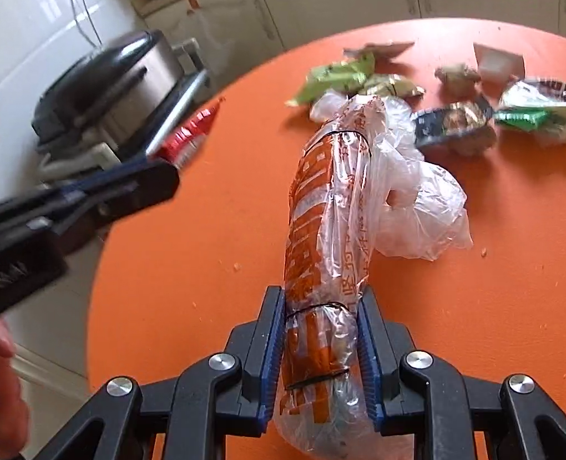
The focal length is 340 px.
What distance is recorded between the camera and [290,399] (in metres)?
0.104

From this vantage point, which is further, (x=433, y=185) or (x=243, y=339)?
(x=433, y=185)

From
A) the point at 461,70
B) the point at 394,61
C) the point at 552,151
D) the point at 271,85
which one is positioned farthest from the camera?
the point at 271,85

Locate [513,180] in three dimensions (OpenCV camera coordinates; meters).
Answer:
(0.142, -0.029, 0.176)

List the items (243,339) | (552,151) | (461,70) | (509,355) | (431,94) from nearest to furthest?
(243,339) → (509,355) → (552,151) → (461,70) → (431,94)

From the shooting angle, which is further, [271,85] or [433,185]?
[271,85]

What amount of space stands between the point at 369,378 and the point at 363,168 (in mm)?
80

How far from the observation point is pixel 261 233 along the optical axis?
0.746ft

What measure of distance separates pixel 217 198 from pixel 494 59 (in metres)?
0.262

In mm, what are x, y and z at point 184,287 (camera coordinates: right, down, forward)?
(-67, 39, 224)

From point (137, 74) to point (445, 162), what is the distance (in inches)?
25.19

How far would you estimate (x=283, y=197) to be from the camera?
0.786 feet

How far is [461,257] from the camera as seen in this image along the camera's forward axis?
0.164 meters

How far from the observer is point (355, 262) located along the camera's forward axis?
11.5 centimetres

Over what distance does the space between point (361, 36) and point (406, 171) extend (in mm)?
314

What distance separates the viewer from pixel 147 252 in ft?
0.856

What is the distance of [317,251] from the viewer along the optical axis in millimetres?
116

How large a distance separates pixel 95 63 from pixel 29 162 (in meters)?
0.332

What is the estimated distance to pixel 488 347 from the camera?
0.432 feet

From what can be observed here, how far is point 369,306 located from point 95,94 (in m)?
0.659

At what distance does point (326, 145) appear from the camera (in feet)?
0.450

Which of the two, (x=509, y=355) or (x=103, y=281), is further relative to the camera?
(x=103, y=281)

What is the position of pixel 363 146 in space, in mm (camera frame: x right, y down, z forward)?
(32, -34, 134)
